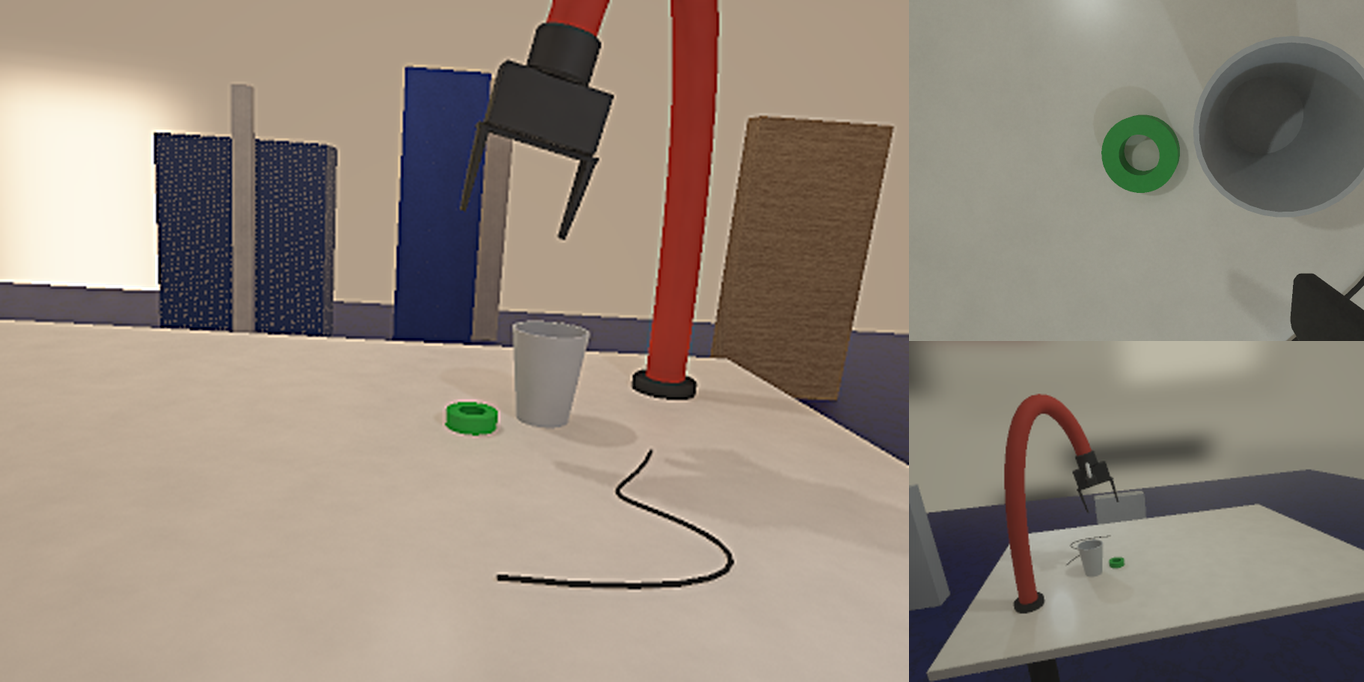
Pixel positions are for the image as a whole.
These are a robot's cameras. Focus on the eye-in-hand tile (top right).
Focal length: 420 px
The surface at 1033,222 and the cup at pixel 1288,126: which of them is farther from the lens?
The surface at 1033,222

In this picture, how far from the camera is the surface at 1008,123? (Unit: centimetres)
35.9 cm

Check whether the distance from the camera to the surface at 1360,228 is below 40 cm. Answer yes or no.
Yes

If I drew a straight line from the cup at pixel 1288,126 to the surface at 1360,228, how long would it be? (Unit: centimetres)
9.7 cm

